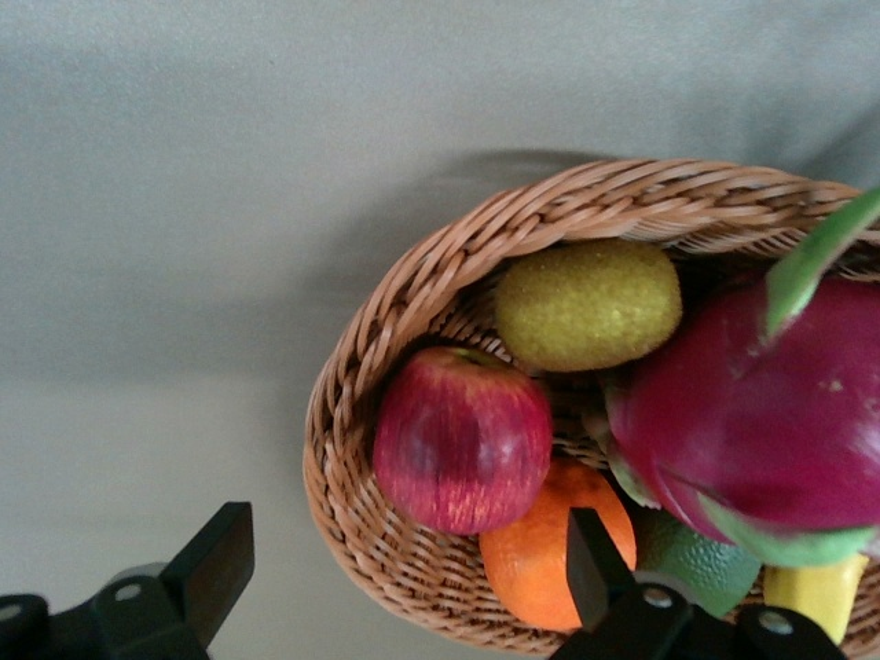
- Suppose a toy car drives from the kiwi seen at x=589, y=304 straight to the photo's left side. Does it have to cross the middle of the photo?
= yes
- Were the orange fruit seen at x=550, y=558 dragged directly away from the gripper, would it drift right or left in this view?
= right
